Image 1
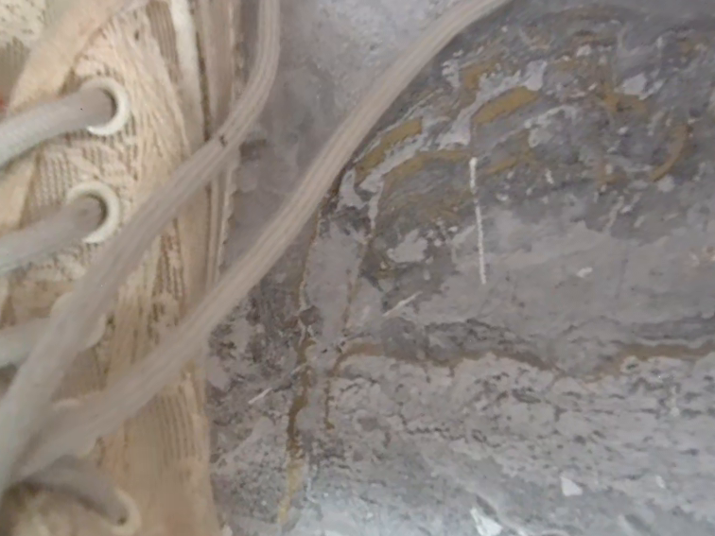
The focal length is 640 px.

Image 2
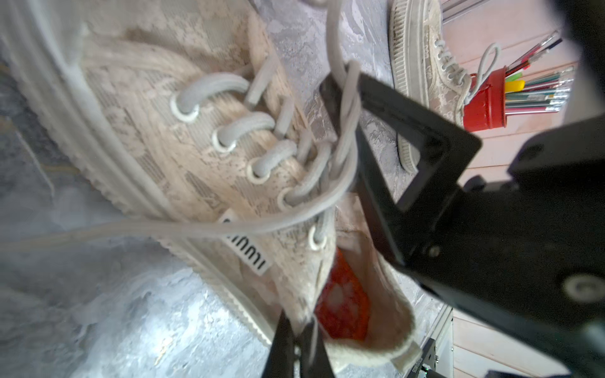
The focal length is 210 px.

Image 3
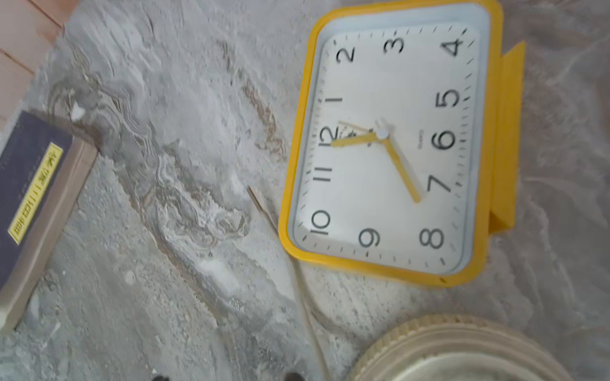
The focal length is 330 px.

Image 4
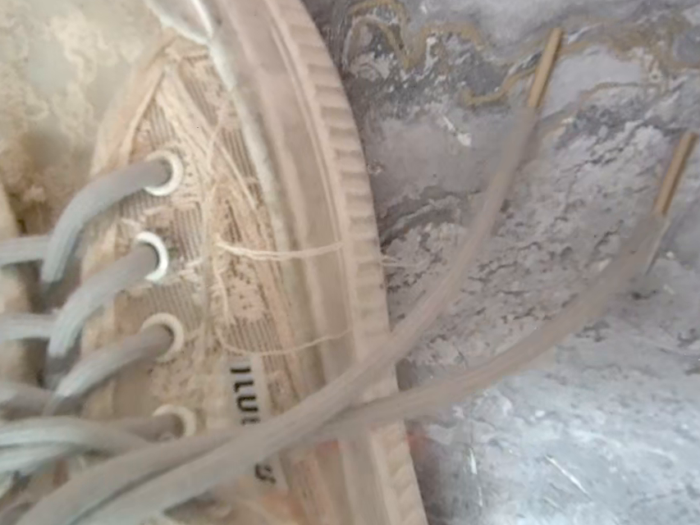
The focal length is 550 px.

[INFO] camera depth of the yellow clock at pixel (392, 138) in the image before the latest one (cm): 19.9
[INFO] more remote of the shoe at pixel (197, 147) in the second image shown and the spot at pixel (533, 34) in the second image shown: spot at pixel (533, 34) in the second image shown
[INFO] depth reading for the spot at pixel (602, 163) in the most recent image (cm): 13.8
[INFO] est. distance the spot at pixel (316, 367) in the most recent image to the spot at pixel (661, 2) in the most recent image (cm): 11.0
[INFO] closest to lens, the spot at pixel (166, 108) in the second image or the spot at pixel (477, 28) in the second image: spot at pixel (166, 108) in the second image
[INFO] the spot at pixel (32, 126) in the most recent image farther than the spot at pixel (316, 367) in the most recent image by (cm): 2.8
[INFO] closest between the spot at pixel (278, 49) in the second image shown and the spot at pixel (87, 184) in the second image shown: spot at pixel (87, 184) in the second image shown
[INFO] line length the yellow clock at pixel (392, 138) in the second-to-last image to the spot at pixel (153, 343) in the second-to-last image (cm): 21.2
